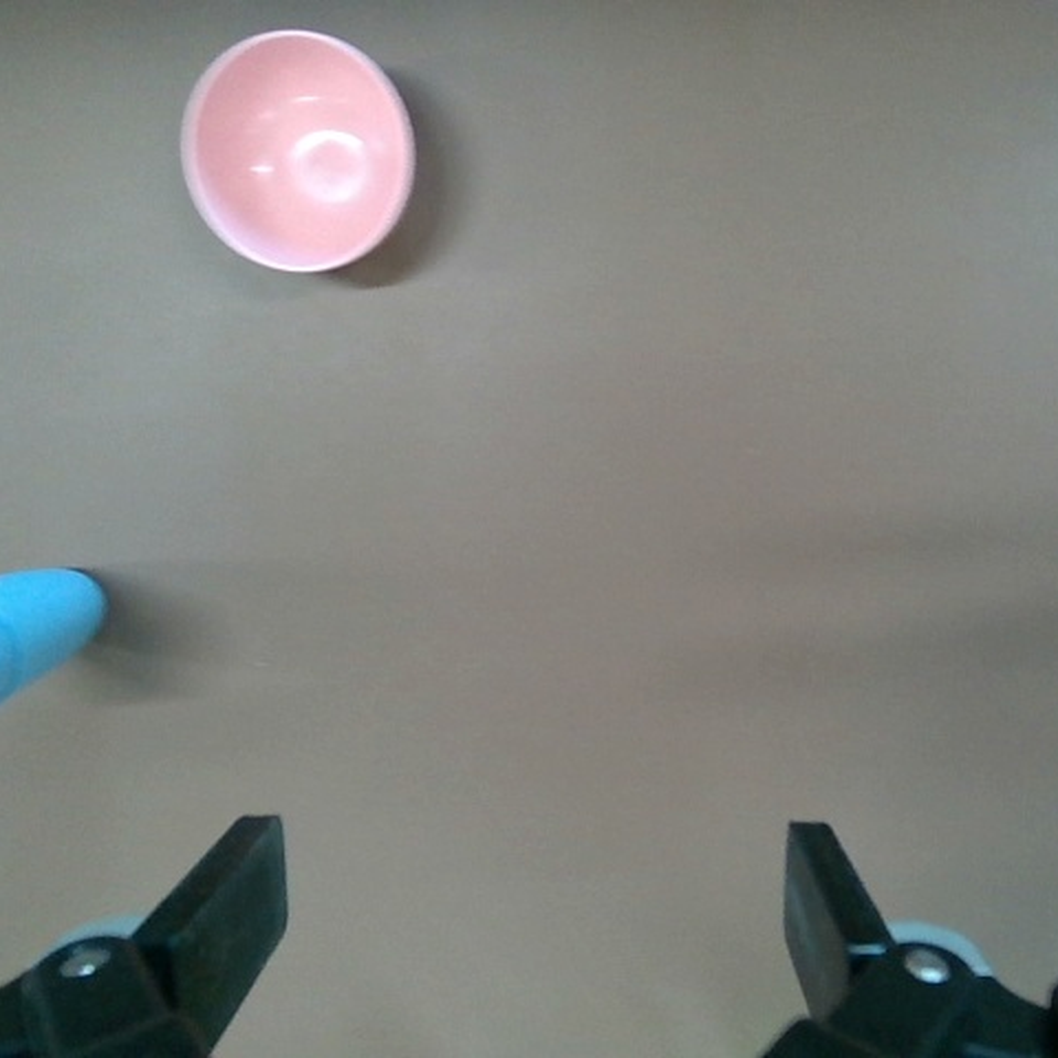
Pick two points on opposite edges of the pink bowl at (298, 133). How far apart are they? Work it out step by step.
Real size ≈ 14.0 cm
Edge pixels: (181, 150), (413, 150)
Apparent size = 413 − 181 = 232 px
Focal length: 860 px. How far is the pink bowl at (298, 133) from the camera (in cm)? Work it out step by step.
Distance from the camera = focal length × real size ÷ apparent size = 860 × 14.0 ÷ 232 = 51.9 cm
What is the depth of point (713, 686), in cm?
61.4
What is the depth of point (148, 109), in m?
0.553
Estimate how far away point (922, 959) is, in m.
0.104
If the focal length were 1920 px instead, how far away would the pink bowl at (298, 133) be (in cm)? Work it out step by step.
Distance from the camera = focal length × real size ÷ apparent size = 1920 × 14.0 ÷ 232 = 115.9 cm
